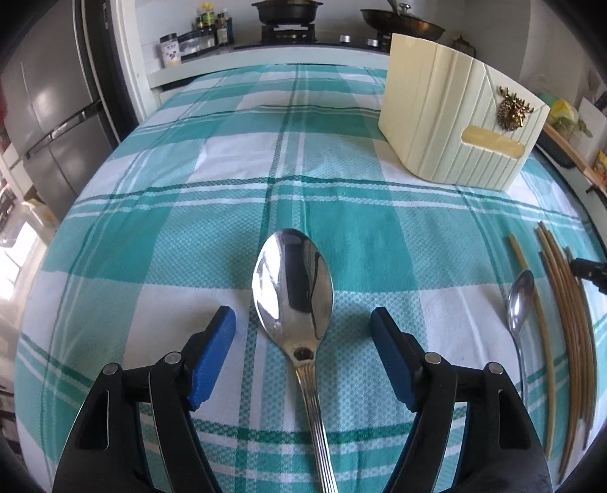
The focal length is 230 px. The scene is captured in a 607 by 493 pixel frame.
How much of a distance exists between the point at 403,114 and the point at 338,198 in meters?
0.11

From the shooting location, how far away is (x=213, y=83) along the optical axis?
1.296 ft

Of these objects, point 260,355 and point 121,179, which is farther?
point 121,179

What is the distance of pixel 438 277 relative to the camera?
133mm

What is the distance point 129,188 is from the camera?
0.19 metres

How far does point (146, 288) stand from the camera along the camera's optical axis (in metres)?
0.13

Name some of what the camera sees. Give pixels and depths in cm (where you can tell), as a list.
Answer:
- counter (159, 212): 16.6 cm
- smaller spoon (520, 299)
- stove (288, 32)
- large steel spoon (294, 280): 11.8 cm

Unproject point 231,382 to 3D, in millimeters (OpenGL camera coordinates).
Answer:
(-35, -65, -99)

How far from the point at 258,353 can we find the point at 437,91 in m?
0.22

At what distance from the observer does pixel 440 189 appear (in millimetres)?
183

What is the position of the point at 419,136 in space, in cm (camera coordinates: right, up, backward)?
(10.2, 10.0, -16.7)

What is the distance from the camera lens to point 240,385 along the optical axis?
9.9cm

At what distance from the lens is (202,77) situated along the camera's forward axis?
45.1 cm

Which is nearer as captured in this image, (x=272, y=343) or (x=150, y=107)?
(x=272, y=343)

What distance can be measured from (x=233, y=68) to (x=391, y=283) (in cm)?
64.6

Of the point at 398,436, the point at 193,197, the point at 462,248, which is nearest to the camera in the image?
the point at 398,436

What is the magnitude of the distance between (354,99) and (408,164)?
0.19 m

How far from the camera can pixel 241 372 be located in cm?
10.3
